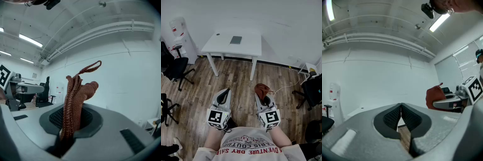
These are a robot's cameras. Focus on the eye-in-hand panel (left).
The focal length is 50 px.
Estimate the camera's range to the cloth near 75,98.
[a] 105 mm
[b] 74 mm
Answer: b
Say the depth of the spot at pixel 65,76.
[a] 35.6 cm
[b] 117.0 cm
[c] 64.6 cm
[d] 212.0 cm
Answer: d
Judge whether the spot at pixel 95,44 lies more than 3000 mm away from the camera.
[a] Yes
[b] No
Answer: b
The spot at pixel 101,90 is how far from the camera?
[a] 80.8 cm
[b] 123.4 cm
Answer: b
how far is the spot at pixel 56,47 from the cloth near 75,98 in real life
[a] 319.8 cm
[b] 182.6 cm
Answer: a
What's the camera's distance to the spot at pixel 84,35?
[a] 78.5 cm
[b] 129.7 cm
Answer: b
